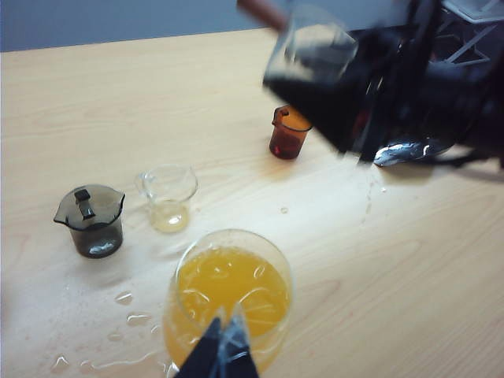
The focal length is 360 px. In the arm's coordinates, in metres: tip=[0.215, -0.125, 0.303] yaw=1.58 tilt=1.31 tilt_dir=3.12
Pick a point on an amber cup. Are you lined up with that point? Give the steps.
Amber cup: at (291, 130)
Spot straight below the gripper: below the image
Offset right in the image: about 0.076 m
Offset up in the image: about 0.385 m
Image right, in the arm's axes = (cos(yaw), sin(yaw)) = (cos(1.58), sin(1.58)) = (-0.009, 1.000)
Image up, in the arm's axes = (-sin(yaw), cos(yaw)) = (-1.000, -0.009)
Move = offset right * image right + offset up * image up = 0.076 * (-0.009, 1.000) + 0.385 * (-1.000, -0.009) = (-0.386, 0.073) m
Target = tip + move = (0.215, -0.125) + (-0.386, 0.073) = (-0.171, -0.052) m
Distance to move = sqrt((-0.386)^2 + 0.073^2) = 0.393 m
Lined up (within 0.02 m)? 0.393 >= 0.02, so no
